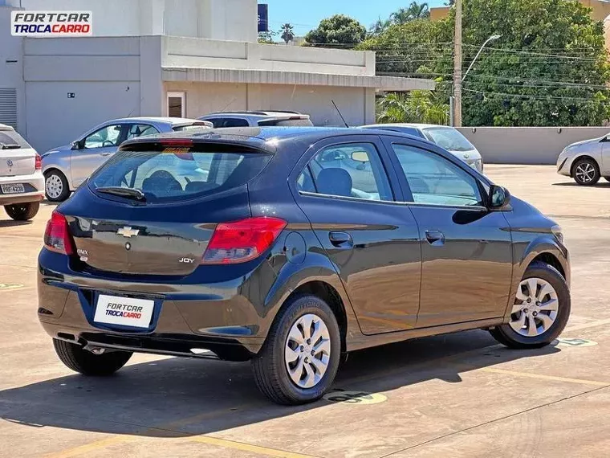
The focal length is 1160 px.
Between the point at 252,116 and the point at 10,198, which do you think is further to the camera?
the point at 252,116

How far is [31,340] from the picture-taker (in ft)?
29.0

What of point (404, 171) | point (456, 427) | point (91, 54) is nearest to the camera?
point (456, 427)

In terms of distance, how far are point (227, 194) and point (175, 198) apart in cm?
32

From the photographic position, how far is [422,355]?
831 cm

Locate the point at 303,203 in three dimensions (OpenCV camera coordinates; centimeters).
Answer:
(-1, -15, 678)

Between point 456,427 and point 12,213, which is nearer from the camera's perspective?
point 456,427

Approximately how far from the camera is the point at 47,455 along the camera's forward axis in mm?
5723

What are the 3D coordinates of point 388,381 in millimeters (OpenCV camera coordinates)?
(534, 978, 7441)

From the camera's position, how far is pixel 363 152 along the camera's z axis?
7.45 m

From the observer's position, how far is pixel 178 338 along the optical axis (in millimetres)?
6461

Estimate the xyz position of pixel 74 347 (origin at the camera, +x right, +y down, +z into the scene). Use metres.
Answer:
(-1.48, 0.76, 7.41)

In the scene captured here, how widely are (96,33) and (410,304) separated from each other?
30.0m

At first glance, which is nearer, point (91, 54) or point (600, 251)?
point (600, 251)

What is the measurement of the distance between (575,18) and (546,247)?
196ft

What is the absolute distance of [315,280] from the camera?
6.70 m

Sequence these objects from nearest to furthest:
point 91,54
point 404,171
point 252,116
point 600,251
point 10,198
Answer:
point 404,171 → point 600,251 → point 10,198 → point 252,116 → point 91,54

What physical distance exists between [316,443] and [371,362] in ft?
7.10

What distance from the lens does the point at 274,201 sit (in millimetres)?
6613

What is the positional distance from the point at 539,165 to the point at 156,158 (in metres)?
35.5

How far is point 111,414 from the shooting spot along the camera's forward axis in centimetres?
655

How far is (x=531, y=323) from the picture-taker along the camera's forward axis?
8477 mm

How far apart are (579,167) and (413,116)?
20015 mm
